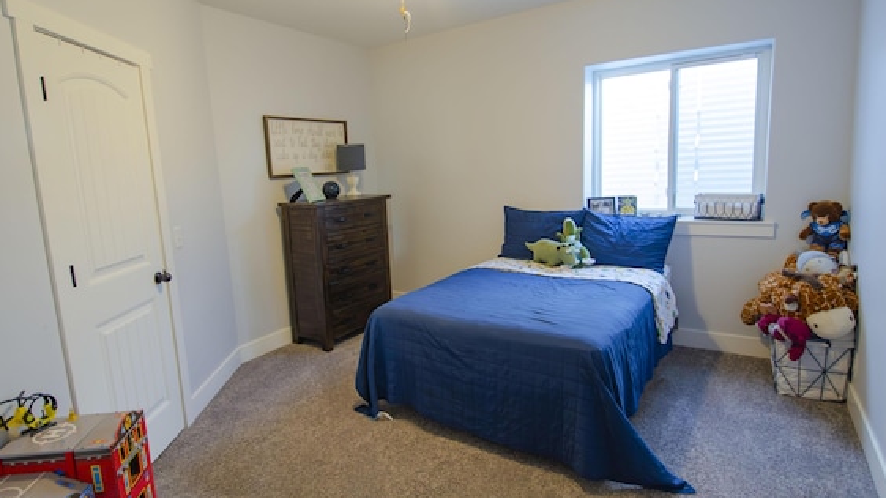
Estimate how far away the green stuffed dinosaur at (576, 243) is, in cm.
336.3
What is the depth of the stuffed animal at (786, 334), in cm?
260.6
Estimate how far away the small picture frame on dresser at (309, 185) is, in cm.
386.1
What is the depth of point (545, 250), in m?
3.412
